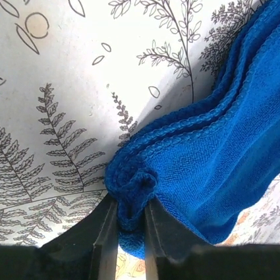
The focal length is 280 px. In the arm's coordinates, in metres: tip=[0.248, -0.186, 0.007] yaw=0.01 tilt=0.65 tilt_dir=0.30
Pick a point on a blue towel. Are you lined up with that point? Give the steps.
Blue towel: at (263, 114)
Where the gripper would land, going straight down: (124, 188)
Gap right in the image ~ 0.094 m
Gap up in the image ~ 0.019 m
Image right, in the arm's axes = (cos(yaw), sin(yaw)) = (cos(0.01), sin(0.01)) = (1.000, 0.010)
Image up, in the arm's axes = (-sin(yaw), cos(yaw)) = (-0.010, 1.000)
Move = gap right * image right + gap up * image up = 0.094 * (1.000, 0.010) + 0.019 * (-0.010, 1.000) = (0.094, 0.020) m
New position = tip + move = (0.248, -0.186) + (0.094, 0.020) = (0.342, -0.166) m
Length of the move = sqrt(0.094**2 + 0.020**2) = 0.096 m
Lined up (within 0.02 m)? 0.096 >= 0.02, so no
